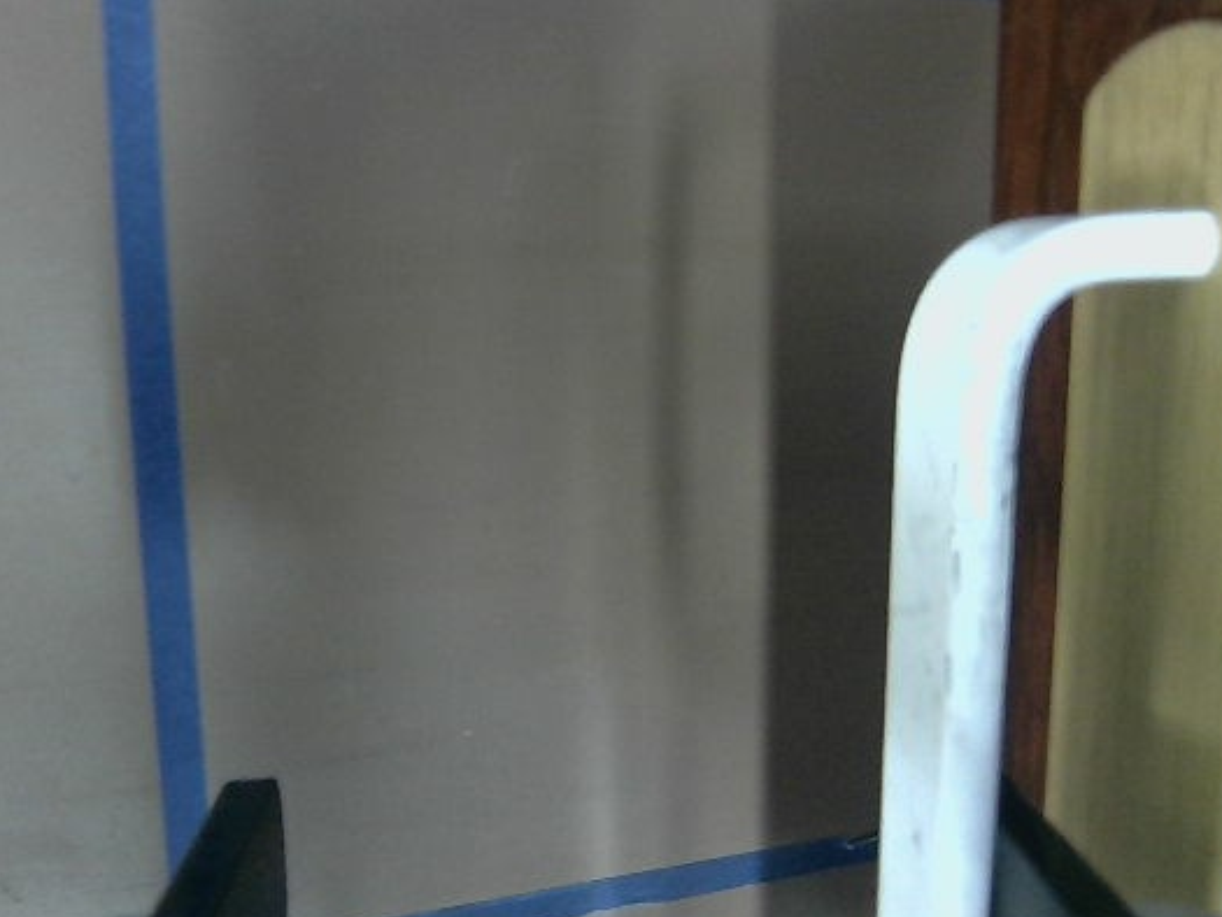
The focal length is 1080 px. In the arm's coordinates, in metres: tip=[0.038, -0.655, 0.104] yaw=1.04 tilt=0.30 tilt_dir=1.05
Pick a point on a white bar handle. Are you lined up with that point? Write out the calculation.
White bar handle: at (985, 303)
Where the gripper would land: (440, 602)
Offset right in the image ≈ 0.040 m
Offset up in the image ≈ 0.072 m
Image right, in the arm's axes = (cos(yaw), sin(yaw)) = (cos(1.04), sin(1.04)) = (0.506, 0.862)
Image up, in the arm's axes = (-sin(yaw), cos(yaw)) = (-0.862, 0.506)
Move = offset right × image right + offset up × image up = 0.040 × (0.506, 0.862) + 0.072 × (-0.862, 0.506) = (-0.042, 0.071) m
Target = tip + move = (0.038, -0.655) + (-0.042, 0.071) = (-0.004, -0.584) m
Length of the move = √((-0.042)² + 0.071²) = 0.082 m
Lined up (within 0.02 m)? 0.082 ≥ 0.02, so no
